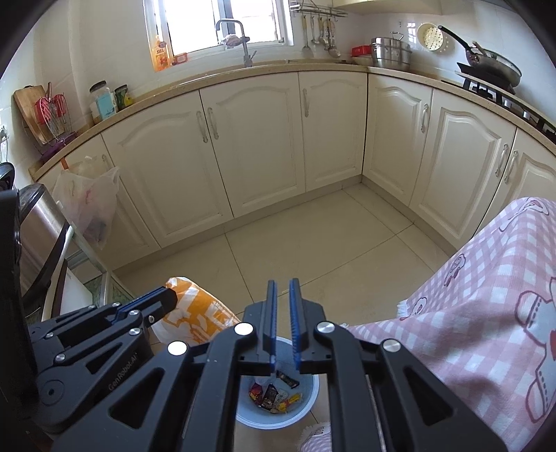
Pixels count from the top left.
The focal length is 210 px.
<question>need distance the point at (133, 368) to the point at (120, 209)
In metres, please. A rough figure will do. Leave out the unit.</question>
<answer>0.97</answer>
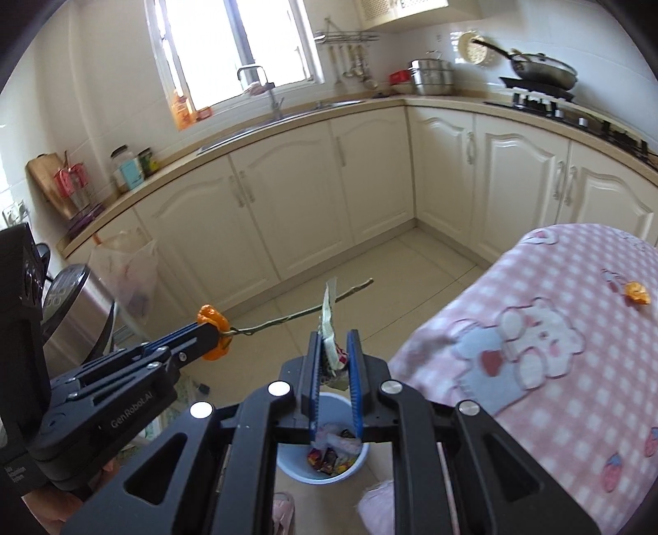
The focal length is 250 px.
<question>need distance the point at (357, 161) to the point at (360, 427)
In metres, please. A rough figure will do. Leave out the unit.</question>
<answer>1.15</answer>
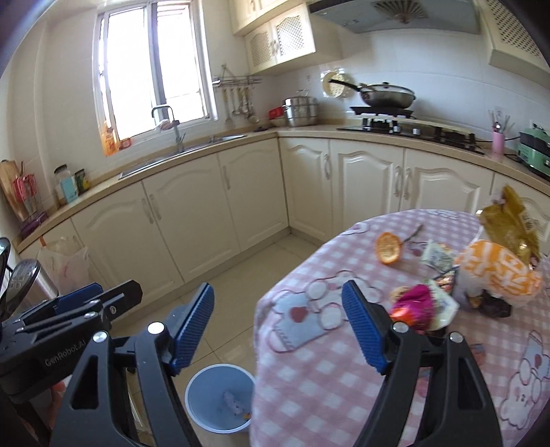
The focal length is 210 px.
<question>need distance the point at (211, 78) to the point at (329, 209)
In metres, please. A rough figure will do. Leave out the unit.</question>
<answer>1.37</answer>
